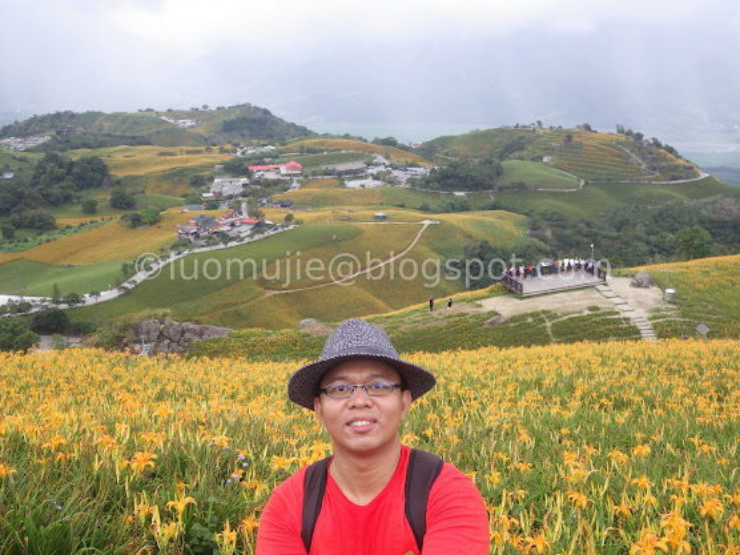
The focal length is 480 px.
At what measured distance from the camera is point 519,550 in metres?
2.52

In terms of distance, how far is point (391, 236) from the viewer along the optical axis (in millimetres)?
68370

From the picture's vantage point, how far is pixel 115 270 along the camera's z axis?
58.8 meters

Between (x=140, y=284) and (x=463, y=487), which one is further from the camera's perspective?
(x=140, y=284)

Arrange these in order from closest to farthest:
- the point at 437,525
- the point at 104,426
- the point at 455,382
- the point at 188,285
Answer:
1. the point at 437,525
2. the point at 104,426
3. the point at 455,382
4. the point at 188,285

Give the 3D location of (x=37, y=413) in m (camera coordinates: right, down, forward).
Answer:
(-3.46, 1.41, 5.05)

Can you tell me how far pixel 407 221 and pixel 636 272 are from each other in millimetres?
43490

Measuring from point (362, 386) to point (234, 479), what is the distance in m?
1.84

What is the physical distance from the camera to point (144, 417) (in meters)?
4.72

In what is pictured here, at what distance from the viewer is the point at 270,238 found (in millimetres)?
66189

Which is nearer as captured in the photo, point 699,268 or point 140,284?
point 699,268

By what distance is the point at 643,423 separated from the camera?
5.74 metres

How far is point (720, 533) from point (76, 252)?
81.6 m

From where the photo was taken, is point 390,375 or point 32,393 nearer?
point 390,375

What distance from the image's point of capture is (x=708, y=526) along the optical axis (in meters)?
3.05

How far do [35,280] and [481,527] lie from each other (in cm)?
7489

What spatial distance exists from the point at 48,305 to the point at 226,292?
17715mm

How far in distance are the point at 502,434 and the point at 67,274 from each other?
69971 millimetres

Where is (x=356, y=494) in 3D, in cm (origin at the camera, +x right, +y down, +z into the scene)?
(-6, 100, 224)

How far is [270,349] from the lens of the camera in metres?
29.1

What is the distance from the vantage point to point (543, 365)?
10564 millimetres

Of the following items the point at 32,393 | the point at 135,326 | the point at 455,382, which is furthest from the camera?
the point at 135,326

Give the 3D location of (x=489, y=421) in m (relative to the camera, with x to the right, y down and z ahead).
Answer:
(1.36, 1.64, 5.53)
